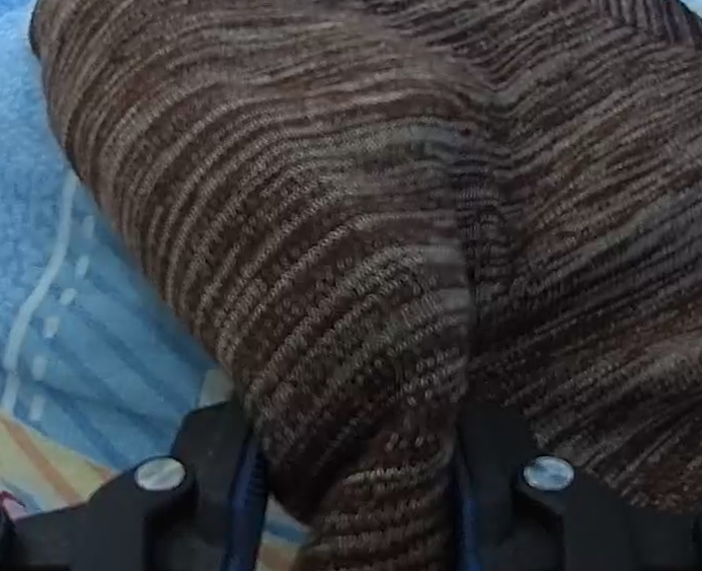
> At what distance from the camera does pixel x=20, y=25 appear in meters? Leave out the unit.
0.240
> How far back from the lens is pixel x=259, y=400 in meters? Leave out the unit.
0.096
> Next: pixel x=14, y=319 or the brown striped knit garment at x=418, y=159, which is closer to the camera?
brown striped knit garment at x=418, y=159
